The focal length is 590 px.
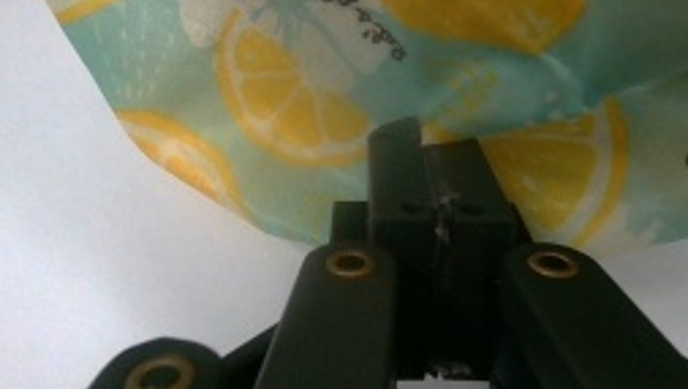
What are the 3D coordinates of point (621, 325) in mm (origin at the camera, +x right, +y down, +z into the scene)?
(29, 14, 62)

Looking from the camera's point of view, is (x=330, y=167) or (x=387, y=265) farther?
(x=330, y=167)

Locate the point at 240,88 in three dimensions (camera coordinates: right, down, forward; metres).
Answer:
(-0.018, -0.019, 0.106)

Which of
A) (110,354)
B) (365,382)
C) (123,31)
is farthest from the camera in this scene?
(110,354)

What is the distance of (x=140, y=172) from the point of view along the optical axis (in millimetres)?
134

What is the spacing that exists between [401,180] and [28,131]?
98mm

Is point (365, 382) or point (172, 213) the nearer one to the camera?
point (365, 382)

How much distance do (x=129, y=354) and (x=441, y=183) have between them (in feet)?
0.150

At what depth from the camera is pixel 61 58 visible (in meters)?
0.145

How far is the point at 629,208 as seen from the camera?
0.301 feet

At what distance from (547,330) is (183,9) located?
79 mm

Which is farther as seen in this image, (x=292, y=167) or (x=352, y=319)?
(x=292, y=167)

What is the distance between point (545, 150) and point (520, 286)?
3.0 cm

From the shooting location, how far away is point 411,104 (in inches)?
3.67

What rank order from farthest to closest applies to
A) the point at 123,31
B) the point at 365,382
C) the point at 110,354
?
1. the point at 110,354
2. the point at 123,31
3. the point at 365,382

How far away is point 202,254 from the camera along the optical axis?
12.8cm

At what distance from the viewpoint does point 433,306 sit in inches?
3.19

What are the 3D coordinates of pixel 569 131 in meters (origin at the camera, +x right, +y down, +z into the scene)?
(0.039, -0.011, 0.101)

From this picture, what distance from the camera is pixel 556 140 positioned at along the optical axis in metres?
0.089

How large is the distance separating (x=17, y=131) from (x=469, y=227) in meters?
0.113

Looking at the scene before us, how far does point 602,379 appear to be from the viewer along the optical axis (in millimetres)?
55

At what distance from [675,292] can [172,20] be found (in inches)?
4.48

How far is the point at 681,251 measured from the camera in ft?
0.418
